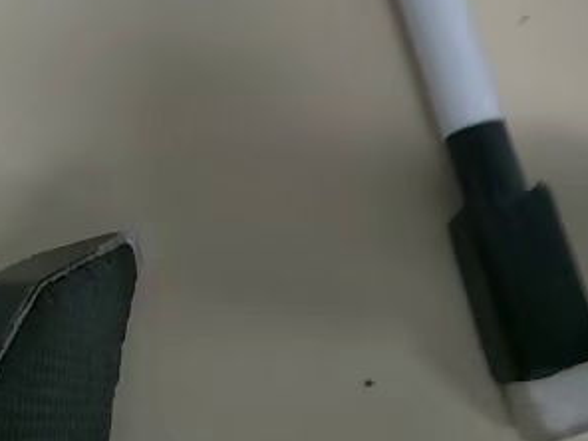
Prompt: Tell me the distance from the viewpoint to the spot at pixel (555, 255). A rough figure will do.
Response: That's 10 cm.

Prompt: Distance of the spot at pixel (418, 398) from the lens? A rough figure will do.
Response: Roughly 11 cm.

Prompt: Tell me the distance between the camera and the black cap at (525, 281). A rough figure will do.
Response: Somewhere near 10 cm.

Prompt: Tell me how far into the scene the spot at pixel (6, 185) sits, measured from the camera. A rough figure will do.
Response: Roughly 10 cm from the viewpoint.

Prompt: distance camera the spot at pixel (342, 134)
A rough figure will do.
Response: Its depth is about 11 cm.

